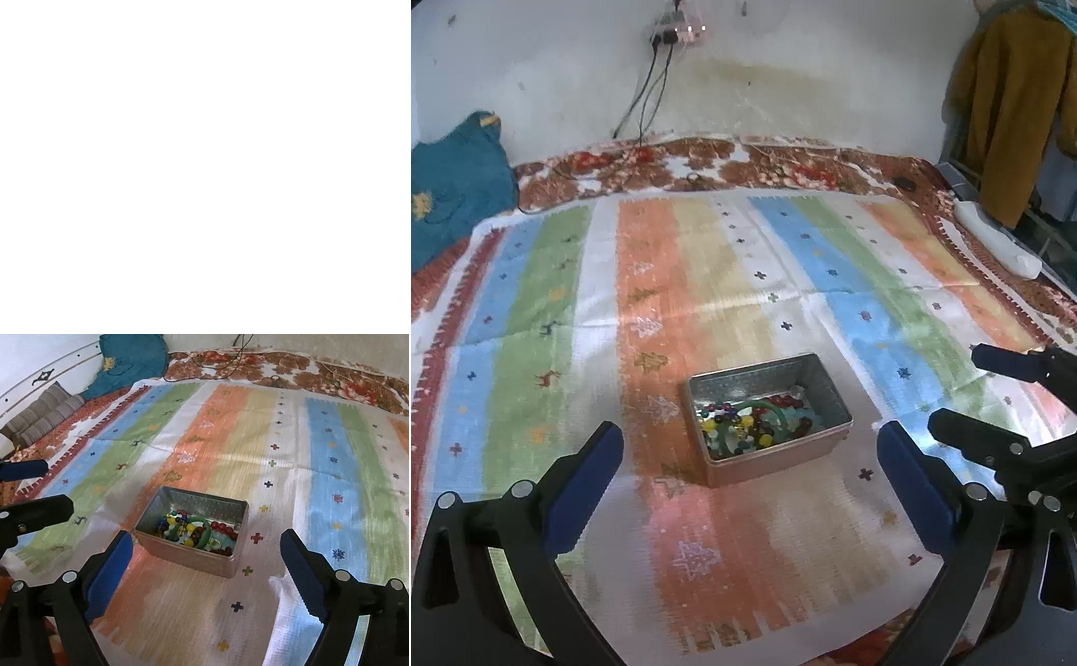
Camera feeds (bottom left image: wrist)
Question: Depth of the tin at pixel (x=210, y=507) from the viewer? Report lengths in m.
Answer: About 0.326 m.

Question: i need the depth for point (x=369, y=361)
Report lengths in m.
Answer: About 0.593 m.

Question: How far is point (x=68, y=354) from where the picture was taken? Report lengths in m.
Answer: About 0.755 m.

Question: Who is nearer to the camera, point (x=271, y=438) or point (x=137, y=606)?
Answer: Point (x=137, y=606).

